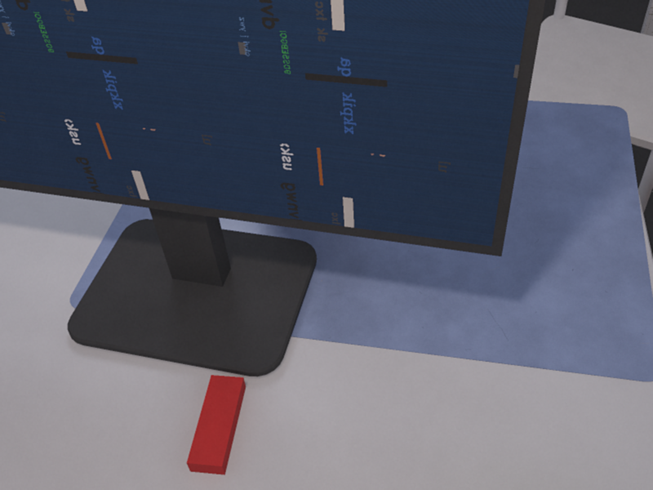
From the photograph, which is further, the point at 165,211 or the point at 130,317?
the point at 130,317

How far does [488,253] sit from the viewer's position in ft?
1.91

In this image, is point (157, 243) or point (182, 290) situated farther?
point (157, 243)

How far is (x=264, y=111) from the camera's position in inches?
20.93

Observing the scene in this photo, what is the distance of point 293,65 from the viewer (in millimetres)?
496

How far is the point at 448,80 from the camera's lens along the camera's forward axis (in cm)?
47.4

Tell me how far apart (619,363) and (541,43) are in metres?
1.37

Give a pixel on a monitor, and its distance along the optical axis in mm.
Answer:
(259, 147), 559 mm

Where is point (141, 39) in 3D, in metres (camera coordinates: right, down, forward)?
(-0.132, -0.146, 0.512)

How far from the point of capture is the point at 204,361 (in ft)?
2.17

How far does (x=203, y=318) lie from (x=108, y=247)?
6.42 inches

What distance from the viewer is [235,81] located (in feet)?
1.70

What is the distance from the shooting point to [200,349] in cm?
67.0

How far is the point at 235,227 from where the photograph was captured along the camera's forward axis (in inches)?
31.23

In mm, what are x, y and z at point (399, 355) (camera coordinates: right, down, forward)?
(68, 102, 665)

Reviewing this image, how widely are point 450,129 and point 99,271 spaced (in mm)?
419

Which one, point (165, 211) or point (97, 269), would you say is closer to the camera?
point (165, 211)

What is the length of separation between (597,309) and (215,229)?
1.219 feet
